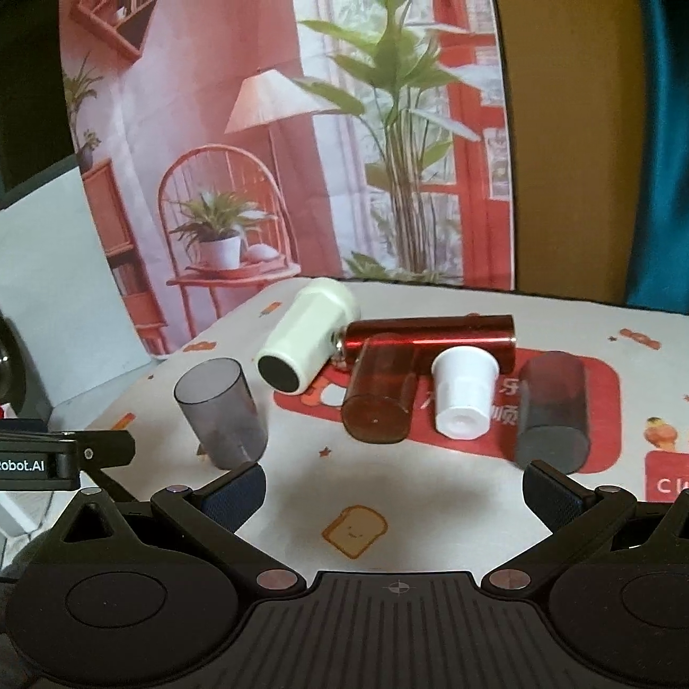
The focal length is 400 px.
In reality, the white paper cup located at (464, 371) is five centimetres wide.
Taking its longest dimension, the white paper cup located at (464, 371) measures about nine centimetres.
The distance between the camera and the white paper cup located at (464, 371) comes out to thirty-five centimetres.
